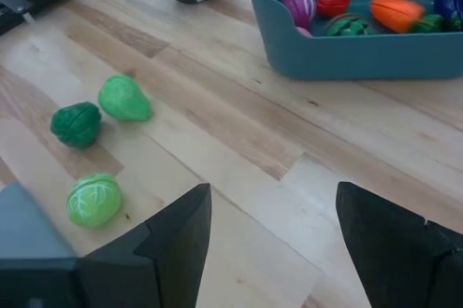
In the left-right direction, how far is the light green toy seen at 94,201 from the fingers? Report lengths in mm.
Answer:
left: 148 mm
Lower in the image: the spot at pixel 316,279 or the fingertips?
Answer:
the spot at pixel 316,279
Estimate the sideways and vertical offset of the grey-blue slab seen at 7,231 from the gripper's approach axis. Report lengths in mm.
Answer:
left: 245 mm, down: 131 mm
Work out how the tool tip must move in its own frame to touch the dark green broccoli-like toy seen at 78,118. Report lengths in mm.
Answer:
left: 197 mm, down: 37 mm, forward: 225 mm
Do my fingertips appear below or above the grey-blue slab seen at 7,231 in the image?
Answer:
above
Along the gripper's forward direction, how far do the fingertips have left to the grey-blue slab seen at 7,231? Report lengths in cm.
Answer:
14.8 cm
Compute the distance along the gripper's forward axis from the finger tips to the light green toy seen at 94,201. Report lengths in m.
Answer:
0.141 m
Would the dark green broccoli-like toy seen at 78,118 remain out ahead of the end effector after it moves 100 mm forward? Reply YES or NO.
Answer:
YES
